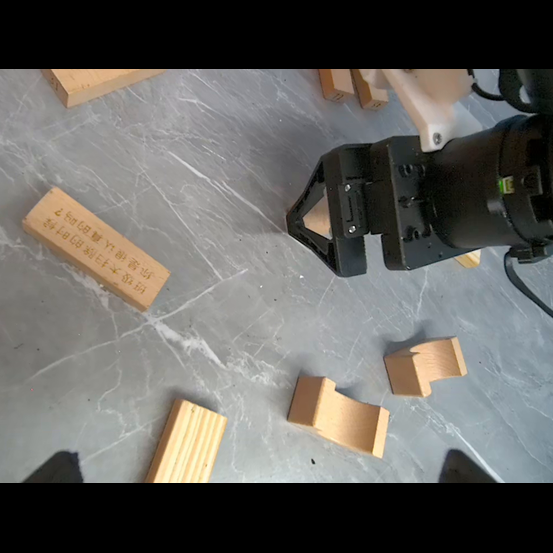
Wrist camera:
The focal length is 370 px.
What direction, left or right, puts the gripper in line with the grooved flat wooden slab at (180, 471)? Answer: left
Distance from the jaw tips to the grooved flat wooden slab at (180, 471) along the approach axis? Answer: 68 millimetres
